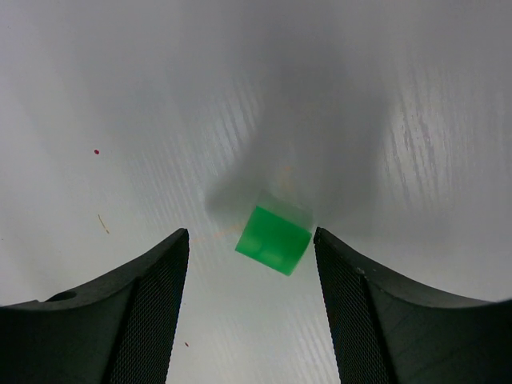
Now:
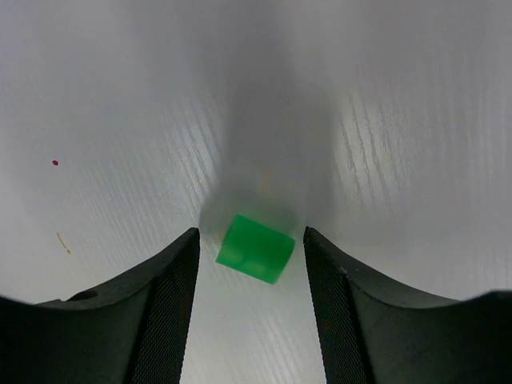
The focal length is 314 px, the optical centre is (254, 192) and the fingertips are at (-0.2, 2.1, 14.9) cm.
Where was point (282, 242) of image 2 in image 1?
[298, 235]
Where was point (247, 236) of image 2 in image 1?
[265, 227]
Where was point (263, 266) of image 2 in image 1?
[279, 257]
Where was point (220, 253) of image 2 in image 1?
[240, 241]
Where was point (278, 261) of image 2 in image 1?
[294, 253]
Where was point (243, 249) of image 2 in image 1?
[261, 239]
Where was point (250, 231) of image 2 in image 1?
[268, 222]
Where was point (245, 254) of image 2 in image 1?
[262, 243]
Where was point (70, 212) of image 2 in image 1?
[108, 196]
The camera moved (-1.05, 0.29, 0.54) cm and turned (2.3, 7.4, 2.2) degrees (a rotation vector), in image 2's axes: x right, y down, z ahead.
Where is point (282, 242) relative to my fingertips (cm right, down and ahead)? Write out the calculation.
Match in image 1: (298, 235)
Lens distortion: small
Without the rotation = (298, 235) rotated by (-2.3, -7.4, -2.2) degrees = (259, 246)
Parallax in x = 259 - 282 = -23 px
Pixels from centre = 259 - 254 = 5 px
Depth = (focal length × move right - pixels from centre × move ahead) / parallax = (314 × (-1.05) - 5 × 0.54) / (-23) = (-329.7 - 2.7) / (-23) = -332.4 / (-23) = 14.5 cm
Right of the camera = (x - centre x) × depth / focal length = (282 - 254) × 14.5 / 314 = 1.3 cm
Down from the camera = (y - centre y) × depth / focal length = (242 - 192) × 14.5 / 314 = 2.3 cm
From the fingertips = (right, down, depth) - fingertips = (1.3, 2.3, 14.5) - (-0.2, 2.1, 14.9) = (1.5, 0.2, -0.4) cm
Between the fingers? yes
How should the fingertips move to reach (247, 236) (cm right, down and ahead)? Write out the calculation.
Match in image 1: (265, 227)
Lens distortion: small
Without the rotation = (265, 227) rotated by (-2.3, -7.4, -2.2) degrees = (226, 240)
Parallax in x = 226 - 247 = -21 px
Pixels from centre = 226 - 254 = -28 px
Depth = (focal length × move right - pixels from centre × move ahead) / parallax = (314 × (-1.05) - (-28) × 0.54) / (-21) = (-329.7 - (-15.12)) / (-21) = -314.58 / (-21) = 15.0 cm
Right of the camera = (x - centre x) × depth / focal length = (247 - 254) × 15.0 / 314 = -0.3 cm
Down from the camera = (y - centre y) × depth / focal length = (236 - 192) × 15.0 / 314 = 2.1 cm
From the fingertips = (right, down, depth) - fingertips = (-0.3, 2.1, 15.0) - (-0.2, 2.1, 14.9) = (-0.1, 0.0, 0.1) cm
Between the fingers? yes
